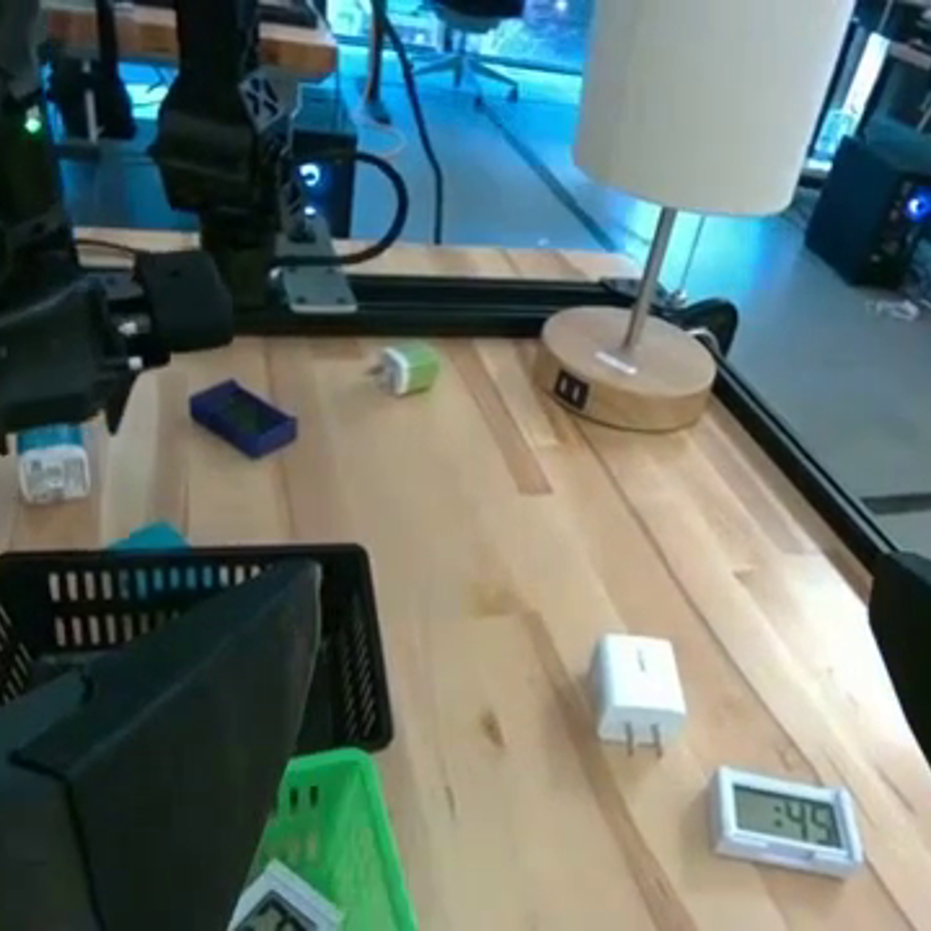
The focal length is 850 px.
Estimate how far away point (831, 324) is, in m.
3.112
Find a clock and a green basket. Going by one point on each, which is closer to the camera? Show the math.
Clock: at (782, 823), depth ≈ 36.3 cm
Green basket: at (327, 836), depth ≈ 31.4 cm
Comparison: 31.4 < 36.3
Closer: green basket
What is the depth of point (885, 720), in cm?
44.2
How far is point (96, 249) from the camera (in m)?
0.672
